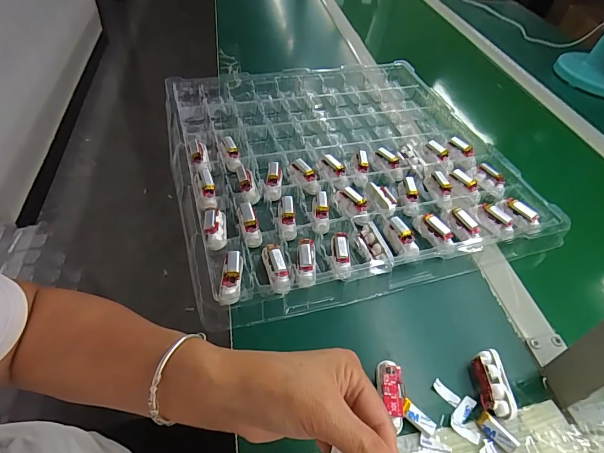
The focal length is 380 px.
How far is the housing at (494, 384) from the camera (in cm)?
34.9
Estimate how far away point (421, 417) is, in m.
0.322
